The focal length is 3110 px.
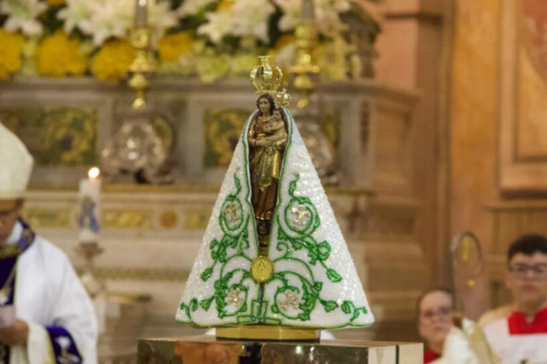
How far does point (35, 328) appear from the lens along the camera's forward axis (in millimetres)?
11199

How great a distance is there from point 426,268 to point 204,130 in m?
1.43

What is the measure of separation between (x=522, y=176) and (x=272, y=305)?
8432mm

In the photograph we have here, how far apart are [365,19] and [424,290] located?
167cm

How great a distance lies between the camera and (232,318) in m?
7.08

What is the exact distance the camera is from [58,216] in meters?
13.6

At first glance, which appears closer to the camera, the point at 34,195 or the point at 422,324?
the point at 422,324

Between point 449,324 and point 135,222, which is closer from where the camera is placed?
point 449,324

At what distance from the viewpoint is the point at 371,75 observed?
1387 centimetres

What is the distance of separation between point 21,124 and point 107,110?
43 cm

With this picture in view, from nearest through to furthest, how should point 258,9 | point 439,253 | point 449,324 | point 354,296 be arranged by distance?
point 354,296 → point 449,324 → point 258,9 → point 439,253

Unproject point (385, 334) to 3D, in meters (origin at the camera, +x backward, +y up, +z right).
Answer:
(-13.42, -0.66, 0.48)

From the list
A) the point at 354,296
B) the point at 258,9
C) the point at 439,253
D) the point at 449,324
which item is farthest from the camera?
the point at 439,253

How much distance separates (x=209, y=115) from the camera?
13.6 metres

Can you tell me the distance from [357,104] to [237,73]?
1.90ft

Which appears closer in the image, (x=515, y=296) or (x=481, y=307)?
(x=515, y=296)

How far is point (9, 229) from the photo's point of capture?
11.4 meters

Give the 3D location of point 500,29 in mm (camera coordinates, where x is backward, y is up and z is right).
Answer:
(-15655, 769, 1141)

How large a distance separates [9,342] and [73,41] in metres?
3.03

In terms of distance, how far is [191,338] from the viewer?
7.24 m

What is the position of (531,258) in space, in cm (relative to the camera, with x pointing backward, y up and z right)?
(-1112, -27, 92)

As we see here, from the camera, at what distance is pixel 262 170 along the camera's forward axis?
7.21m

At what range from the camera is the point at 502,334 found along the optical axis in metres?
11.4
